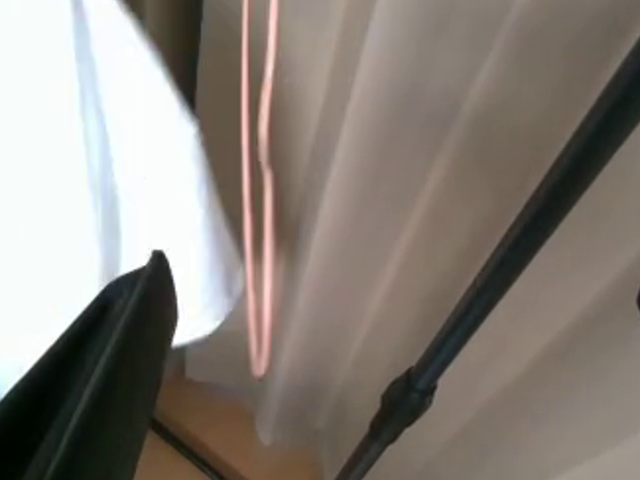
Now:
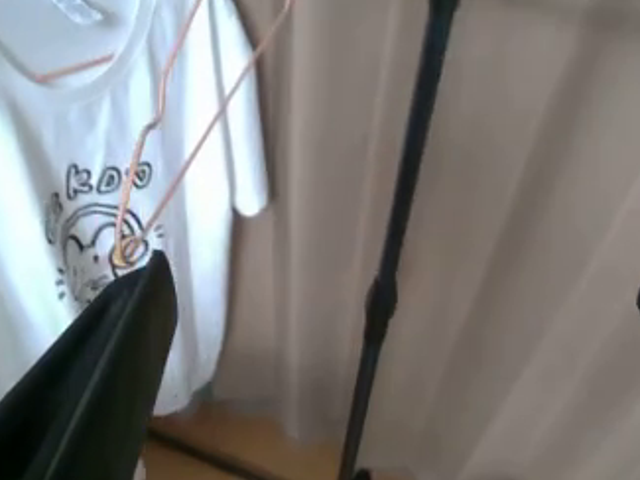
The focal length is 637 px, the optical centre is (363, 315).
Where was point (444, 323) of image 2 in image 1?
[473, 384]
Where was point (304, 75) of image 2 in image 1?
[380, 39]
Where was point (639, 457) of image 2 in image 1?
out of view
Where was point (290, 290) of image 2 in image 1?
[299, 290]
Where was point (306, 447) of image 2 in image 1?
[279, 448]
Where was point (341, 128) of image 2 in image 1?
[412, 123]
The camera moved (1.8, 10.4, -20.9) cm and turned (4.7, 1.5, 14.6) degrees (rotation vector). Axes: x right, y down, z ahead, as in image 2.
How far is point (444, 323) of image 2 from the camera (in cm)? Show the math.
Same point in image 1: (473, 384)
Lens distortion: small
Corrected for the turn = (473, 384) rotated by (-4.7, -1.5, -14.6) degrees = (478, 408)
Disparity in y = 408 - 323 = 85 px
Pixels from centre = 408 - 315 = 93 px
Depth = (focal length * move down - pixels from centre * move ahead) / disparity = (637 * 10.4 - 93 * (-20.9)) / 85 = (6624.8 - (-1943.7)) / 85 = 8568.5 / 85 = 100.8 cm
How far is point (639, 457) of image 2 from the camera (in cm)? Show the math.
Same point in image 1: out of view, so can't triangulate
Depth by eye ~ 103.8 cm
